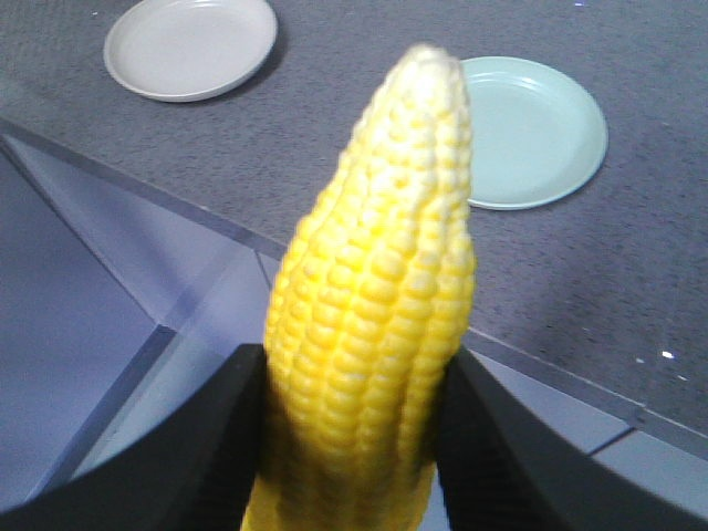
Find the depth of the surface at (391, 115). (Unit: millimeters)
95 mm
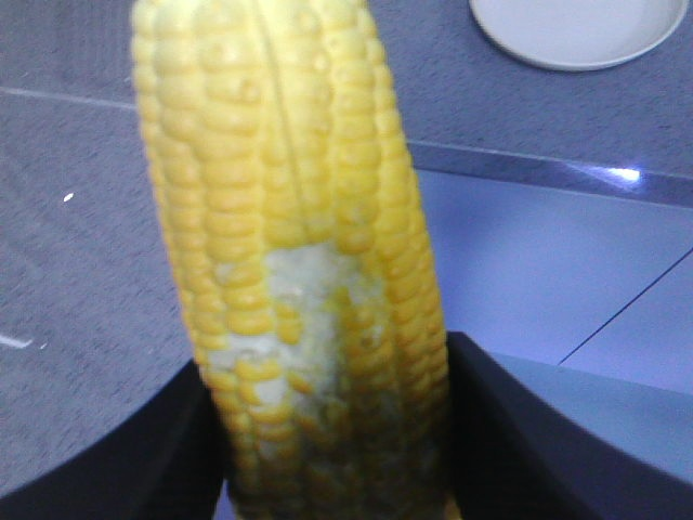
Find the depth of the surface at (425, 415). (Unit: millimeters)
97 mm
